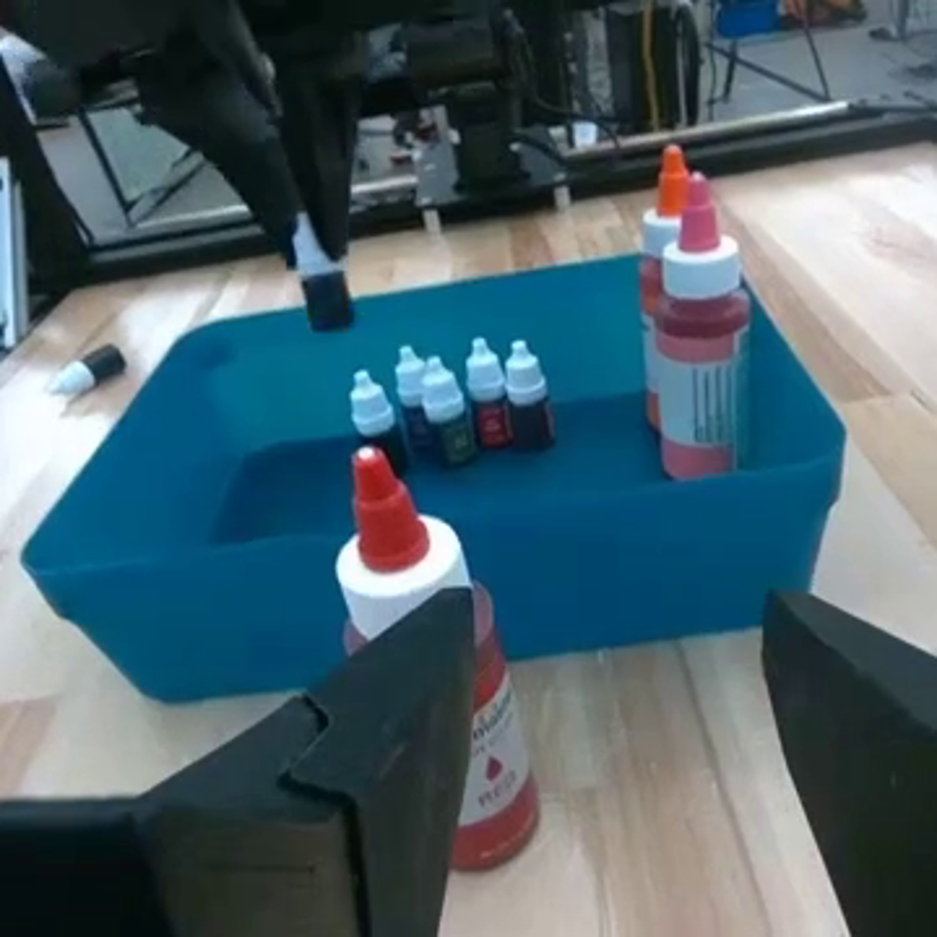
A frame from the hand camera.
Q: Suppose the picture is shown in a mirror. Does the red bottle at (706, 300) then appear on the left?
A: Yes.
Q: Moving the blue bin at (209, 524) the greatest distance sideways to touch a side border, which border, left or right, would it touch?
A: Right.
